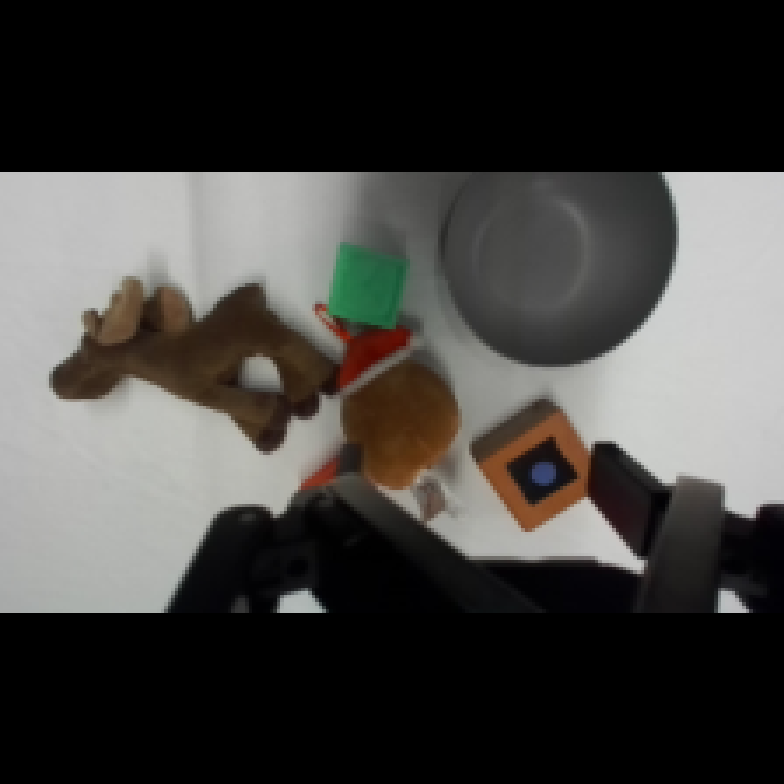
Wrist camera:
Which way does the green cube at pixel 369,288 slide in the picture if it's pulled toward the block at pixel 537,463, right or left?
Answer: right
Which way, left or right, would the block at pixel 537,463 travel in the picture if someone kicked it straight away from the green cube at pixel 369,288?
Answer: right
